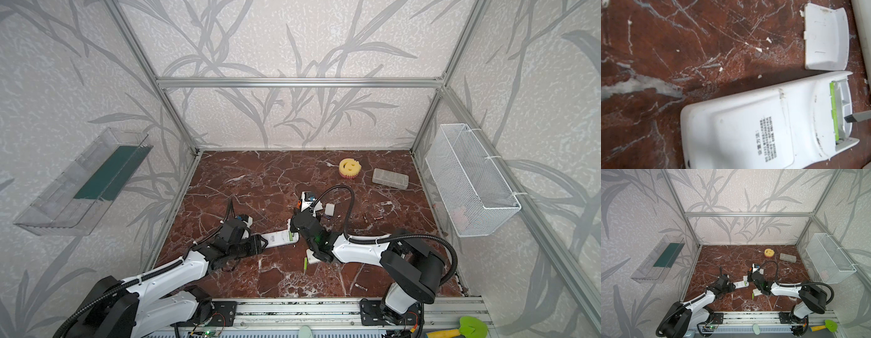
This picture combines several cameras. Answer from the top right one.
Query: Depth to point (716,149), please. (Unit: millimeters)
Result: Roughly 100 mm.
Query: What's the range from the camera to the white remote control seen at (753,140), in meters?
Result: Roughly 0.114 m.
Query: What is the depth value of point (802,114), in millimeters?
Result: Roughly 136 mm.
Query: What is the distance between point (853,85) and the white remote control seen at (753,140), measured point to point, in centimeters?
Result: Roughly 13.8 cm.
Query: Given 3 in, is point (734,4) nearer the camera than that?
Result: Nope.
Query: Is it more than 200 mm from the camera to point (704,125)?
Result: Nope.
